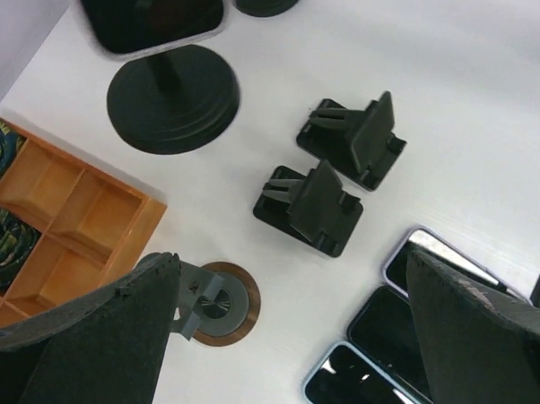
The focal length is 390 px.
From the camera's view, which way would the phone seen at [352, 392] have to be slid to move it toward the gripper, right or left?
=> Left.
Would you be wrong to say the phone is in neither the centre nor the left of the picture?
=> No.
